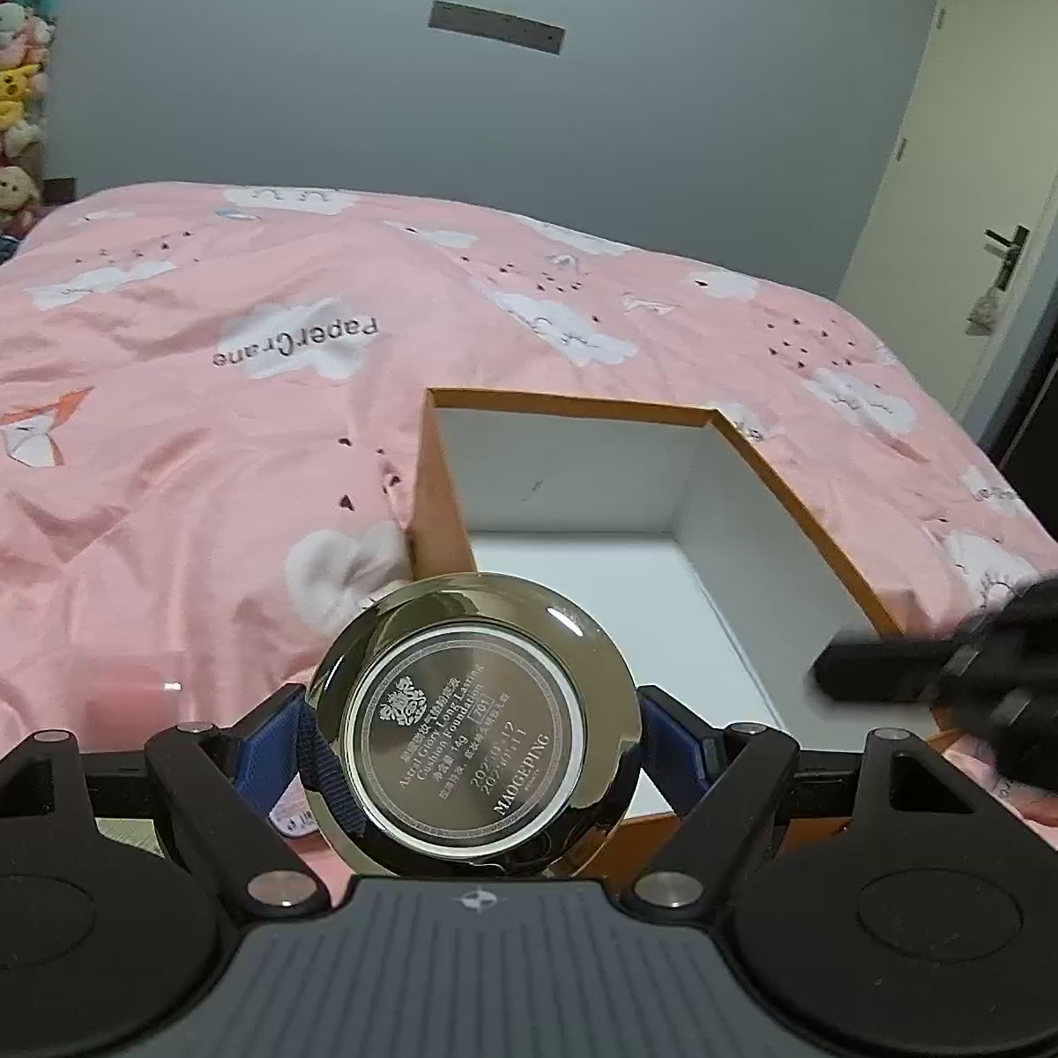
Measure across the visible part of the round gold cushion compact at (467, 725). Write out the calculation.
True span ≈ 6.4 cm
Opposite edges: (316, 725), (641, 725)
Span in the image = 641 - 316 = 325 px
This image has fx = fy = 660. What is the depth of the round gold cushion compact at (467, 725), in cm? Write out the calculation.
Depth = focal length * true span / span in the image = 660 * 6.4 / 325 = 13.0 cm
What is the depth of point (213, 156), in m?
1.66
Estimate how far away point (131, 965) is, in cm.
4.4
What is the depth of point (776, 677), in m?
0.38
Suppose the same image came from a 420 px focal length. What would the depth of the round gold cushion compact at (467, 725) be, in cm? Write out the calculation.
Depth = focal length * true span / span in the image = 420 * 6.4 / 325 = 8.3 cm
